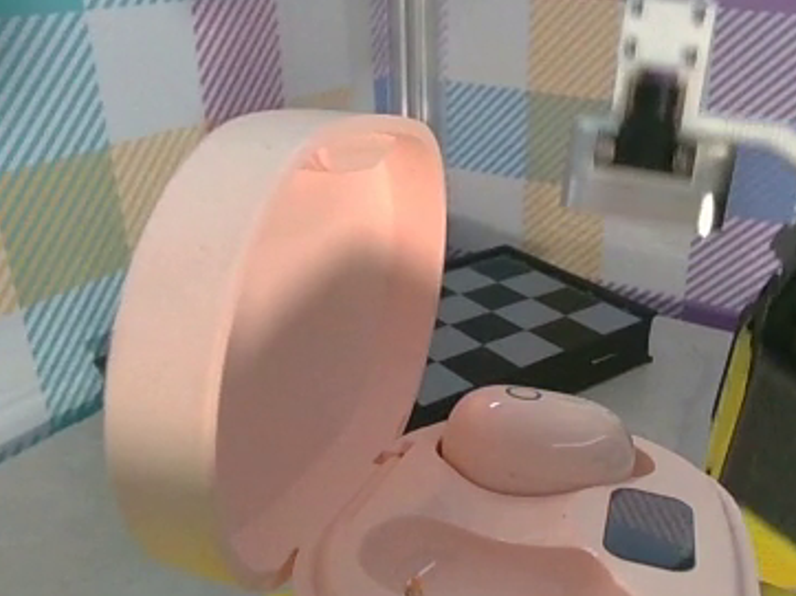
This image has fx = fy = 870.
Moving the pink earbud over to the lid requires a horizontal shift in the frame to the left.
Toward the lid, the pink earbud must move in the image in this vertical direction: up.
